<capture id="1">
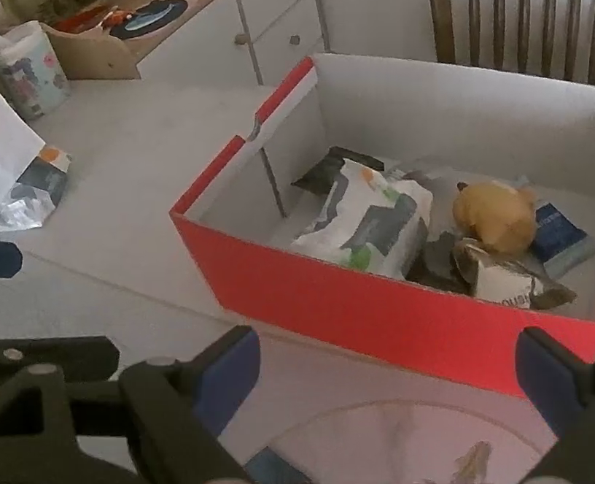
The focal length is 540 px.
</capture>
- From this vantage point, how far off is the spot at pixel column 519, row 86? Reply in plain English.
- Maybe 361 mm.
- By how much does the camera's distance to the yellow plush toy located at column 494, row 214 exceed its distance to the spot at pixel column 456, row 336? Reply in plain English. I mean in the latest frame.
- by 71 mm
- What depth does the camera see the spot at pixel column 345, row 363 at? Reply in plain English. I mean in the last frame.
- Roughly 356 mm from the viewpoint.
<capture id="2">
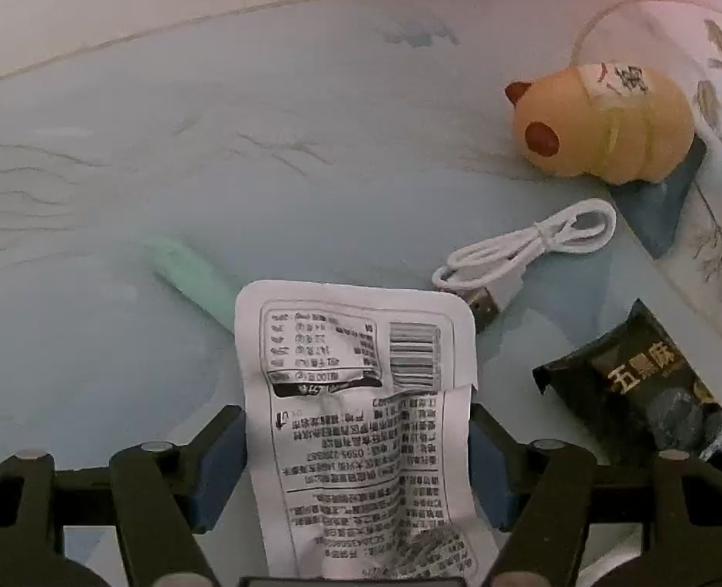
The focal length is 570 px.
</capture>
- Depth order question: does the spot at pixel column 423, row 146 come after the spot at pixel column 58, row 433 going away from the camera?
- yes
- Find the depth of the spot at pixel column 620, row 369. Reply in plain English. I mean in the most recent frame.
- Maybe 159 mm.
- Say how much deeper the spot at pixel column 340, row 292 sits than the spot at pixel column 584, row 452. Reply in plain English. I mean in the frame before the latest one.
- It's 238 mm farther away.
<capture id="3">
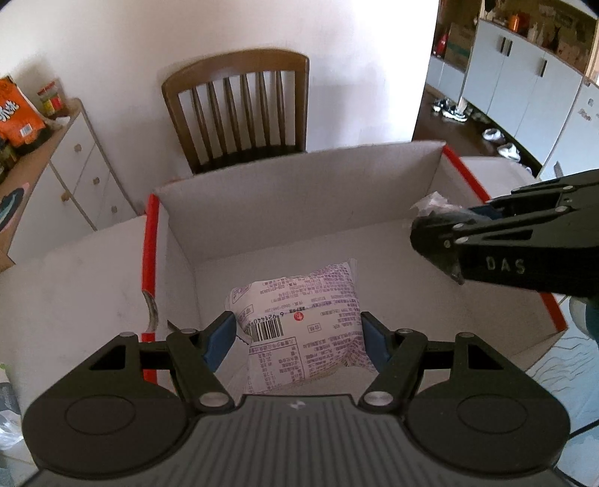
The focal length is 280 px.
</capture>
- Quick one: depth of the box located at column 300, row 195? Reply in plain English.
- Estimated at 254 mm.
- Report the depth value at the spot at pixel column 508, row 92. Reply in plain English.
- Approximately 1309 mm.
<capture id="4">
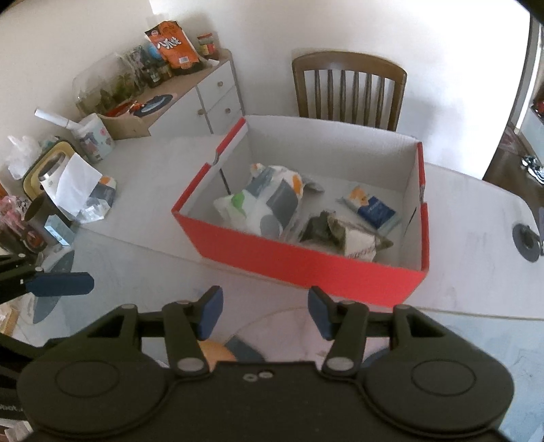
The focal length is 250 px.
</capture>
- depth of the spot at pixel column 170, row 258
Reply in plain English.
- 354 mm, roughly.
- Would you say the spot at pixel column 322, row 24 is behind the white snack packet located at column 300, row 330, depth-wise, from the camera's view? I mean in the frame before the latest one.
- yes
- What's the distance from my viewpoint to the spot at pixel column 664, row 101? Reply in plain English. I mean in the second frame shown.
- Depth: 185 mm.
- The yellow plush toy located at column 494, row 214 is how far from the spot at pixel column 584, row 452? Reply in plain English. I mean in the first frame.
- approx 309 mm
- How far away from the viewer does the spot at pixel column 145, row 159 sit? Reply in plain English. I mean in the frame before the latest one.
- The spot at pixel column 145, row 159 sits about 903 mm away.
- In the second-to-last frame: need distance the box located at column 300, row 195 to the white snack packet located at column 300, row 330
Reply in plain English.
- Roughly 154 mm.
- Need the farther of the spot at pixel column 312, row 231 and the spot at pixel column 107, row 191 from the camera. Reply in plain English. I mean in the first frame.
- The farther one is the spot at pixel column 107, row 191.
